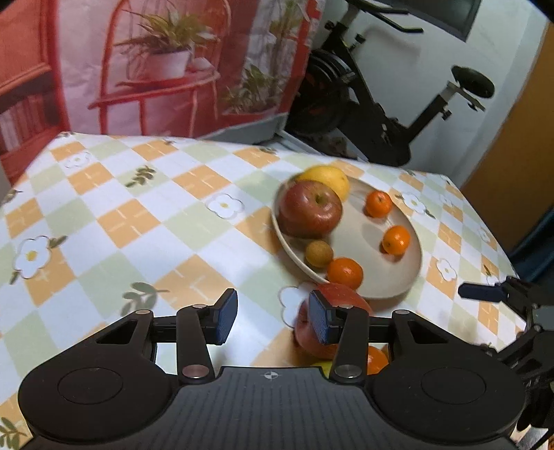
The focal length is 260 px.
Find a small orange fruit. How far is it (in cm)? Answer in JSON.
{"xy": [343, 271], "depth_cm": 23.3}
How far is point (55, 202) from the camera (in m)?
0.24
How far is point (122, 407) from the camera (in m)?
0.04
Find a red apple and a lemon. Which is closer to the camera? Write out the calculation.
Red apple: pixel (310, 208), depth: about 24.5 cm
Lemon: pixel (329, 175), depth: about 28.8 cm
Comparison: 24.5 < 28.8
Closer: red apple
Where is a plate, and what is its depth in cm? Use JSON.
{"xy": [389, 275], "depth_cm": 27.7}
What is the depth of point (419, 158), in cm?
126.5
